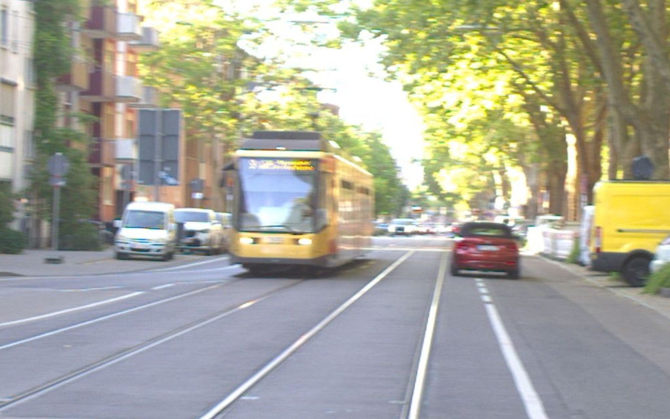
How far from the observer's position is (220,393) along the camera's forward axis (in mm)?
19376

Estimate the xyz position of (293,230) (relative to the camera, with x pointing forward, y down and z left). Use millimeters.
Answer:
(53589, 502, 973)

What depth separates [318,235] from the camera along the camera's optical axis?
5352 cm

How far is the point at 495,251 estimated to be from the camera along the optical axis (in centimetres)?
5774

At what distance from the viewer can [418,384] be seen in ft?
69.0

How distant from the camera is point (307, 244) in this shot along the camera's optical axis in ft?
175

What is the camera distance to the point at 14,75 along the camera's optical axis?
3004 inches

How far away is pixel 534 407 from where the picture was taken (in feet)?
61.5

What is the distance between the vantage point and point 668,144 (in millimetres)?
67534

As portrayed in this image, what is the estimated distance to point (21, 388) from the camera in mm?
19288

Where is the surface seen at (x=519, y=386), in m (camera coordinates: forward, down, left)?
(20.91, 1.60, -1.68)
